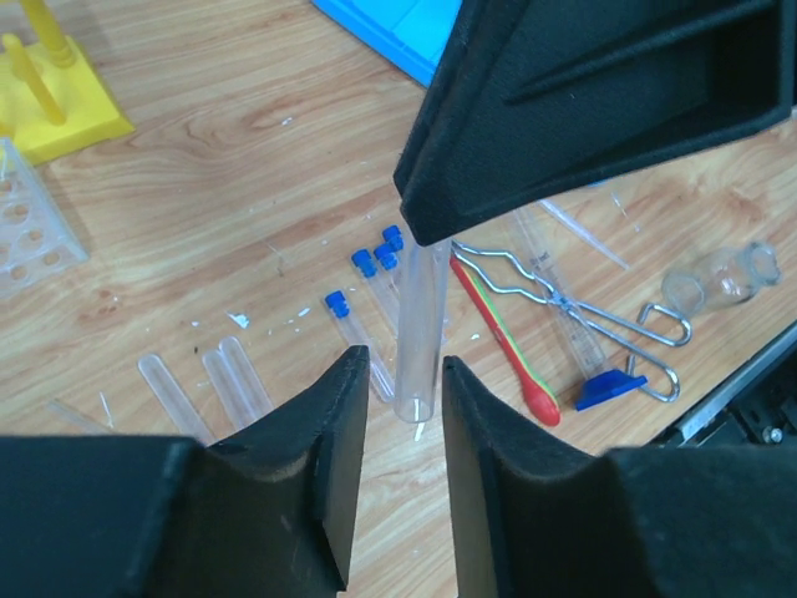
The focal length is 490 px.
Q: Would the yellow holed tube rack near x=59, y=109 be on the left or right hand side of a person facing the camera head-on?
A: right
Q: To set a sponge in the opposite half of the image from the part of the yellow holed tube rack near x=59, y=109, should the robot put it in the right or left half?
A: right
